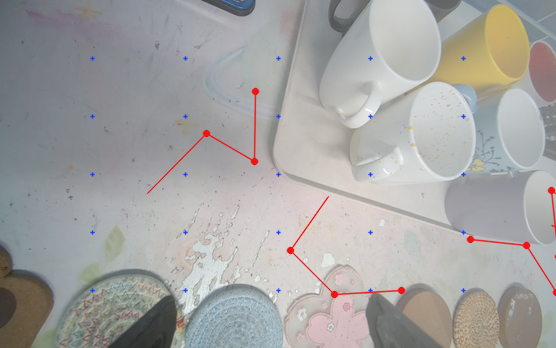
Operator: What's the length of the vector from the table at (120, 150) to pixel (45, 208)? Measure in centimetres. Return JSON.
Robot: {"value_cm": 7.8}
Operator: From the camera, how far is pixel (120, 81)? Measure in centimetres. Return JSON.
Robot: {"value_cm": 20.2}
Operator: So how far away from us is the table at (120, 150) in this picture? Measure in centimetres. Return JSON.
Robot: {"value_cm": 19.9}
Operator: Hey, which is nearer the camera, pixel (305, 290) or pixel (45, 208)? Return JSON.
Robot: {"value": "pixel (45, 208)"}
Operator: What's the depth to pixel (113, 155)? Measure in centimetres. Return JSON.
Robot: {"value_cm": 19.7}
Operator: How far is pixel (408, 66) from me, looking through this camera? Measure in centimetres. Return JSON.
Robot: {"value_cm": 19.2}
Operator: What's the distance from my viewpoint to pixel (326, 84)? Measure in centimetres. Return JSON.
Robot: {"value_cm": 21.9}
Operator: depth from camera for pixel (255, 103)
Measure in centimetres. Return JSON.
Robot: {"value_cm": 24.1}
